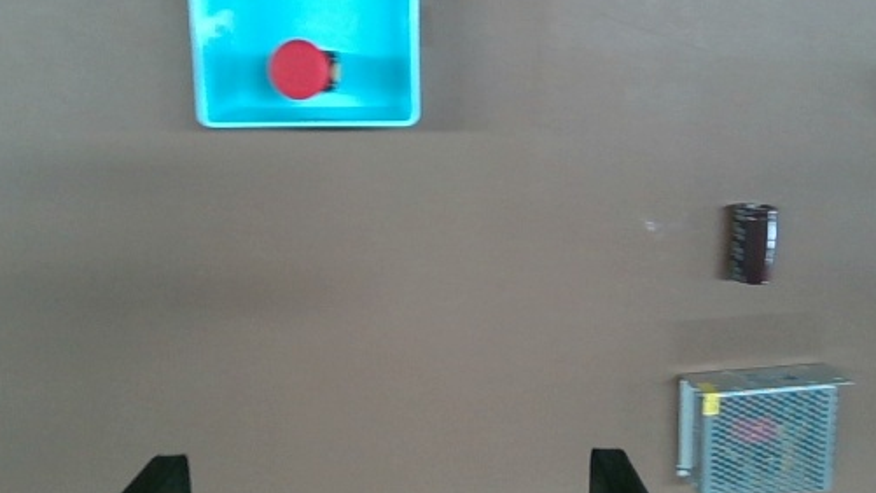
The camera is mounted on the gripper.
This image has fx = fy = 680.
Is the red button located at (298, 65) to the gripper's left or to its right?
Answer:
Left, judging by the image.
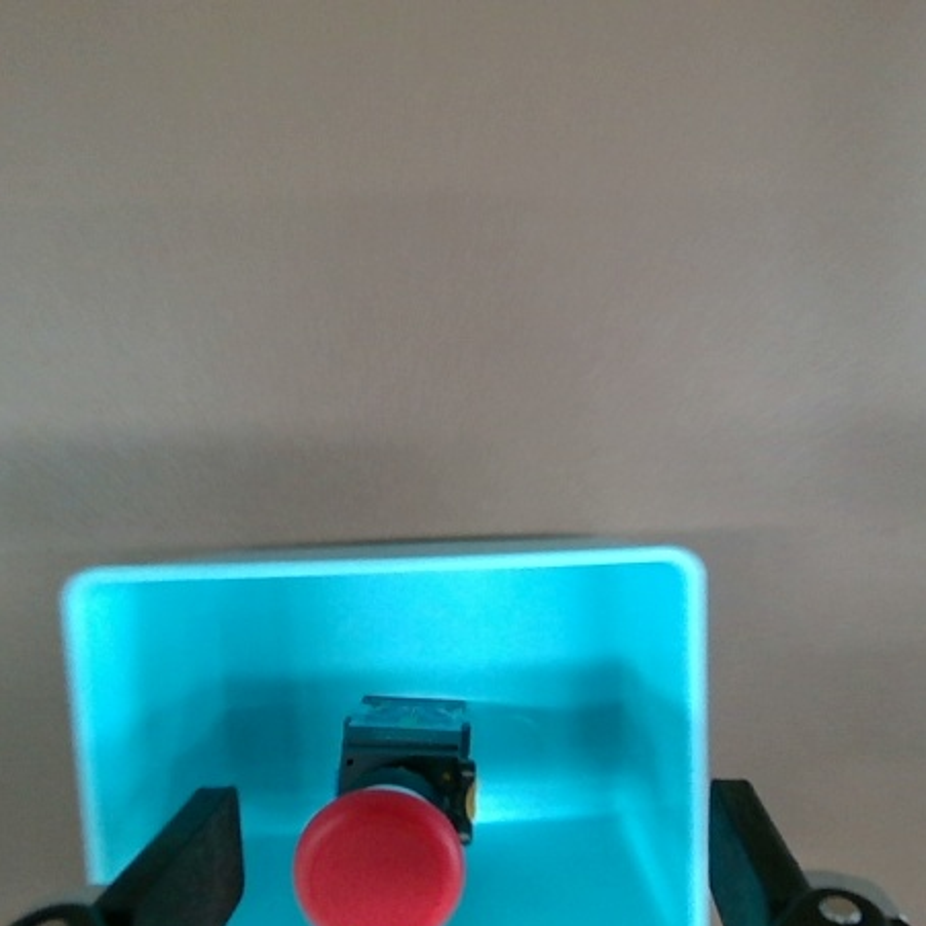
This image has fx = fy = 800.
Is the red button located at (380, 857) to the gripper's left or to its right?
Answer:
Left, judging by the image.
